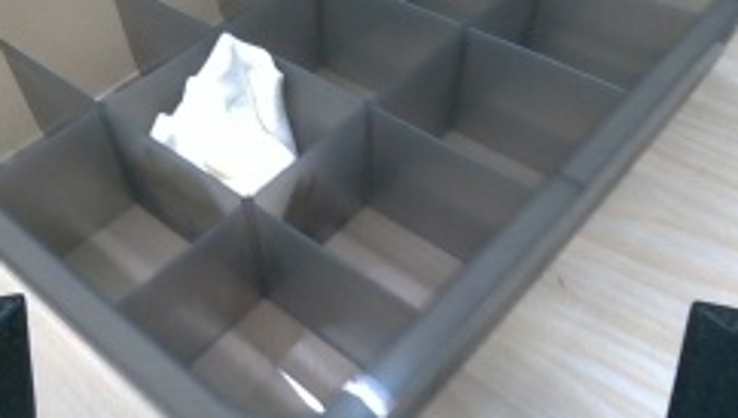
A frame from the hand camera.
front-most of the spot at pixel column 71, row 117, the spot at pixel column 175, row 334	spot at pixel column 175, row 334
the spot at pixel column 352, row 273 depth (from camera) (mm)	185
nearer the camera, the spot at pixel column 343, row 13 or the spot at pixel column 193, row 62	spot at pixel column 193, row 62
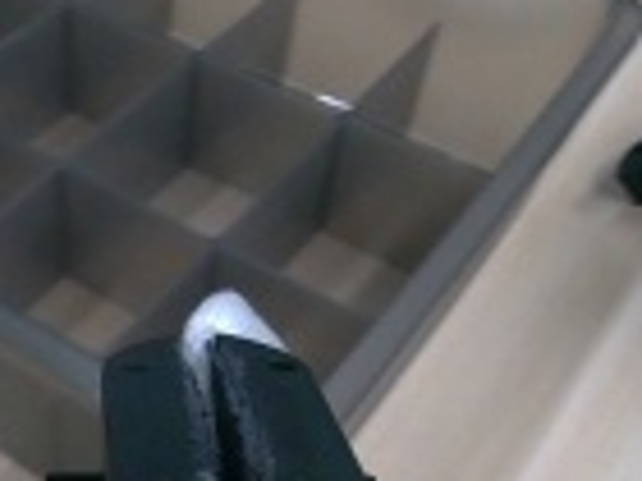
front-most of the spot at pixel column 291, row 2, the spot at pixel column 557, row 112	spot at pixel column 557, row 112
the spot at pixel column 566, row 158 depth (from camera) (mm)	426
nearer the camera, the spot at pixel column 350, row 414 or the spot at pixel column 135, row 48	spot at pixel column 350, row 414
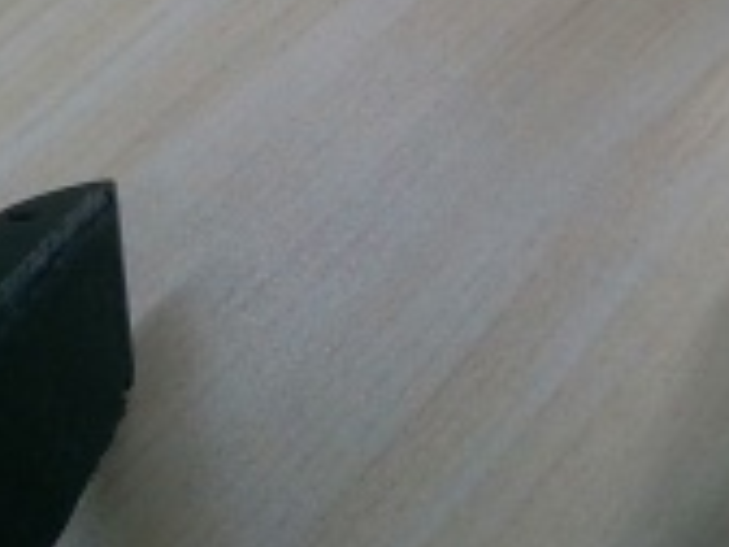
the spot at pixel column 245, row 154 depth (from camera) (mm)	118
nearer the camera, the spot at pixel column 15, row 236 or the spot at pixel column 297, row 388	spot at pixel column 15, row 236
